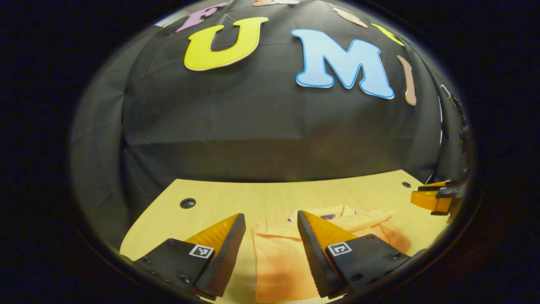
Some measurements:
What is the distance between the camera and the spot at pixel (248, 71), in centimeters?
34.8 cm
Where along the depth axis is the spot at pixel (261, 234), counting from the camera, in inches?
10.5 in
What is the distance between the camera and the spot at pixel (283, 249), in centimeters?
22.3 cm
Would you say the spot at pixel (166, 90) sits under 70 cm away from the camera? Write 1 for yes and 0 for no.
1
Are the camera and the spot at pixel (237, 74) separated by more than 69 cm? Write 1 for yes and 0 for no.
0
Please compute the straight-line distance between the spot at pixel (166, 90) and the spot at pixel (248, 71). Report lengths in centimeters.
35.1 cm
